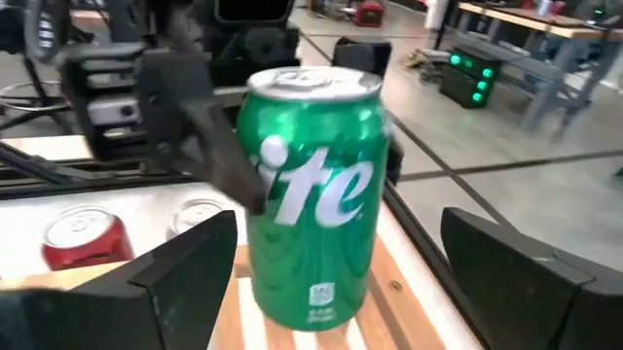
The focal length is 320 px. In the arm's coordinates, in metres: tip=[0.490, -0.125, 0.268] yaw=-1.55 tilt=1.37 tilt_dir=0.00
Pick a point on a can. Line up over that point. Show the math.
Can: pixel (313, 192)
Spot straight below the gripper: (319, 333)
Gap right in the image ≈ -0.010 m
Gap up in the image ≈ 0.013 m
Image right, in the arm's axes = (cos(yaw), sin(yaw)) = (cos(-1.55), sin(-1.55)) = (0.021, -1.000)
Image up, in the arm's axes = (-sin(yaw), cos(yaw)) = (1.000, 0.021)
Move = gap right · image right + gap up · image up = -0.010 · (0.021, -1.000) + 0.013 · (1.000, 0.021) = (0.013, 0.010) m
New position = tip + move = (0.490, -0.125) + (0.013, 0.010) = (0.503, -0.115) m
Distance to move = √(0.013² + 0.010²) = 0.016 m
Lined up already (within 0.02 m)? 0.016 < 0.02, so yes
